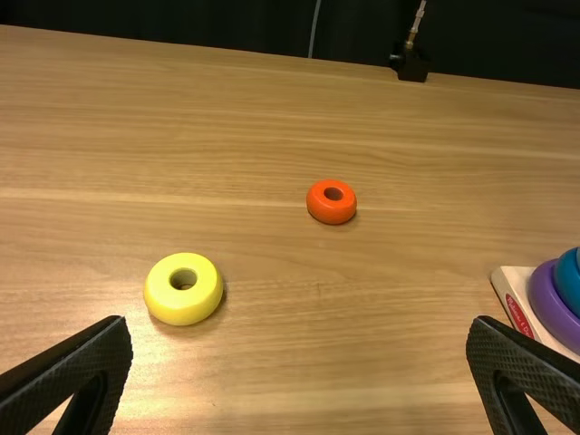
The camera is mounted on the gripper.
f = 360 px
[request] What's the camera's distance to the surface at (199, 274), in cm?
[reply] 22.5 cm
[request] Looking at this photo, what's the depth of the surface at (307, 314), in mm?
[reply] 238 mm
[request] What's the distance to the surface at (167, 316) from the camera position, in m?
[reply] 0.209 m
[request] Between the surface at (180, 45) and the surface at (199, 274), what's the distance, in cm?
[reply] 44.5 cm
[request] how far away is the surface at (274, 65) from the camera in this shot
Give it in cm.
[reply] 53.2 cm
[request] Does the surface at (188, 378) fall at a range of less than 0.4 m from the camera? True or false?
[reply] true
